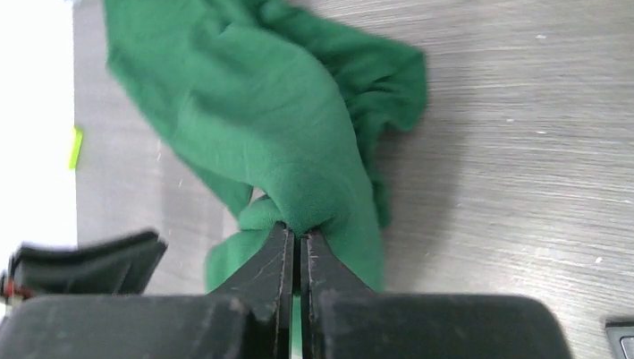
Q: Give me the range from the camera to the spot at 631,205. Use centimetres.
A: Maybe 24.3 centimetres.
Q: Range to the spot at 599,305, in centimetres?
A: Maybe 25.6 centimetres.
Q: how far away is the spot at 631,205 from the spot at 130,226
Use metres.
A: Somewhere around 0.577 metres.
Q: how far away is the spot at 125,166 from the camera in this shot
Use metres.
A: Roughly 0.560 metres from the viewpoint.
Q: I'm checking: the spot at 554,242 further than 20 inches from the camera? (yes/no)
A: No.
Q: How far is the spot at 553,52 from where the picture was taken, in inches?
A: Its depth is about 10.2 inches.
